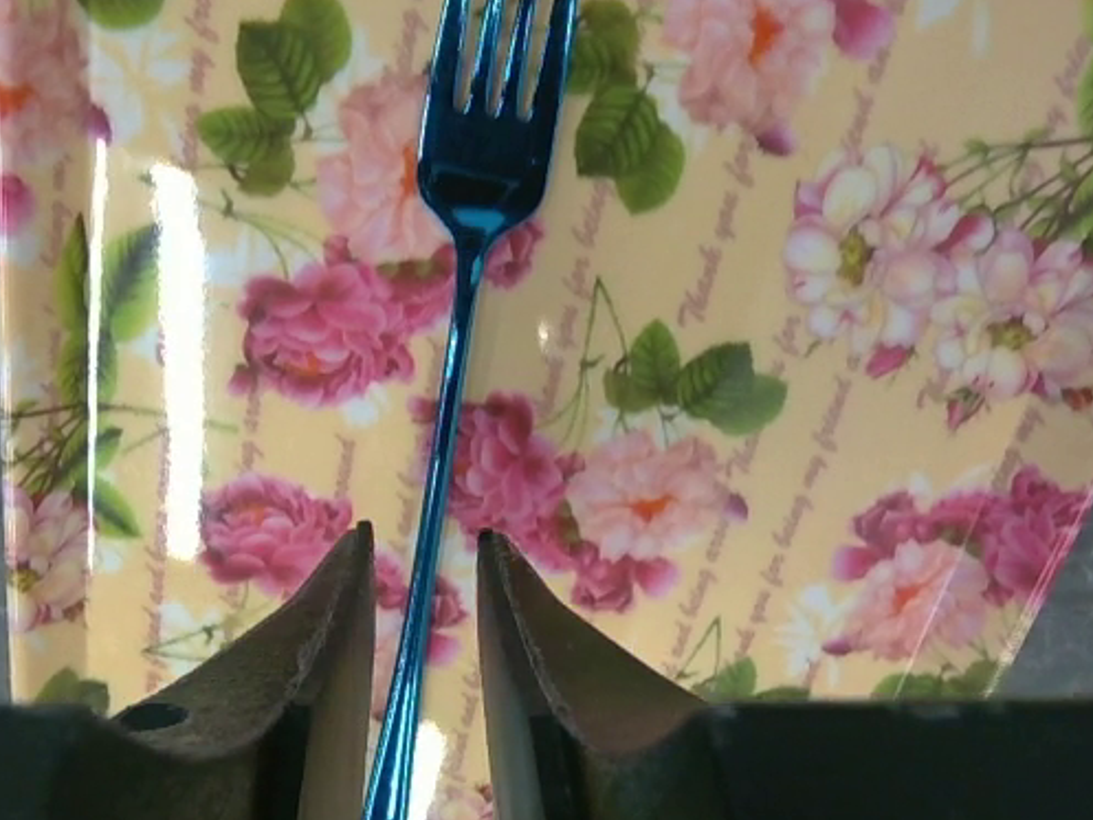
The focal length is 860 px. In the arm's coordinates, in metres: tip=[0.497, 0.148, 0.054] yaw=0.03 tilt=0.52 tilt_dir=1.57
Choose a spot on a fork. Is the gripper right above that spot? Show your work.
Fork: at (487, 143)
Where the gripper would land: (423, 481)
Offset right in the picture ~ 0.012 m
Offset up in the picture ~ 0.067 m
Picture right, in the arm's axes = (cos(yaw), sin(yaw)) = (cos(0.03), sin(0.03)) = (1.000, 0.030)
Picture up, in the arm's axes = (-sin(yaw), cos(yaw)) = (-0.030, 1.000)
Move = offset right * picture right + offset up * picture up = 0.012 * (1.000, 0.030) + 0.067 * (-0.030, 1.000) = (0.010, 0.067) m
Goal = tip + move = (0.497, 0.148) + (0.010, 0.067) = (0.507, 0.215) m
Distance to move = sqrt(0.010**2 + 0.067**2) = 0.068 m
Lined up (within 0.02 m)? 0.068 >= 0.02, so no
